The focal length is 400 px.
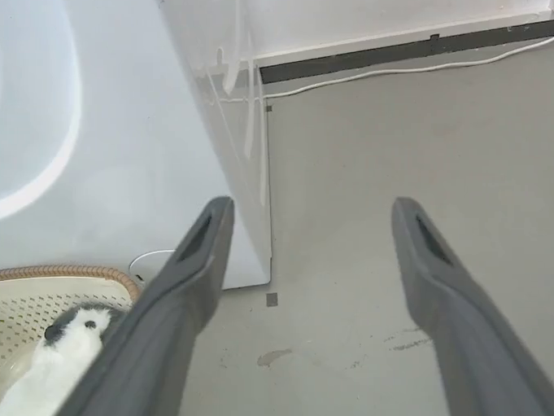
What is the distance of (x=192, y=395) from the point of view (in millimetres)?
516

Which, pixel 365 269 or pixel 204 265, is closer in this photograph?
pixel 204 265

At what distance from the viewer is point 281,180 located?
2.356ft

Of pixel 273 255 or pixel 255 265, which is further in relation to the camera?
pixel 273 255

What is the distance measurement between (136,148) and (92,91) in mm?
62

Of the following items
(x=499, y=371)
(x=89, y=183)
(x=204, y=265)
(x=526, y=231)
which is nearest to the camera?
(x=499, y=371)

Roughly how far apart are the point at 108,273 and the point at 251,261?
166 mm

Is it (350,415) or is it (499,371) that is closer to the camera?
(499,371)

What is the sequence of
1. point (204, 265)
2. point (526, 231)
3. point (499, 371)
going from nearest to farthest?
point (499, 371) → point (204, 265) → point (526, 231)

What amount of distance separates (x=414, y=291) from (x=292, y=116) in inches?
30.30

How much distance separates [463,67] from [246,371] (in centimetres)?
73.9

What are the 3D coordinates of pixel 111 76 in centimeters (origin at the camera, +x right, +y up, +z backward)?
(-12.5, 10.0, -30.3)

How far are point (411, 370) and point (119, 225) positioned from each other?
379mm

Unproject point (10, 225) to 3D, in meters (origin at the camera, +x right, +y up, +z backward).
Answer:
(-0.282, -0.017, -0.434)

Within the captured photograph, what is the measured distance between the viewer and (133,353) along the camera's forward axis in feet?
0.227

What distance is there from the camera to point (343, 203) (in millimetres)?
658

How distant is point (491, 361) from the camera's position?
6.6 centimetres

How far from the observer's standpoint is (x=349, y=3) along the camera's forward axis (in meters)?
0.778

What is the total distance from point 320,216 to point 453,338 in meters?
0.580

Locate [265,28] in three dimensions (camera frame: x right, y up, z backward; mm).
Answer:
(-24, 381, -822)

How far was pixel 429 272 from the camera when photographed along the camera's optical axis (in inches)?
3.32

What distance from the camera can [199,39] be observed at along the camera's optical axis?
1.143 feet

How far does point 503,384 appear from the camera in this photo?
63 millimetres
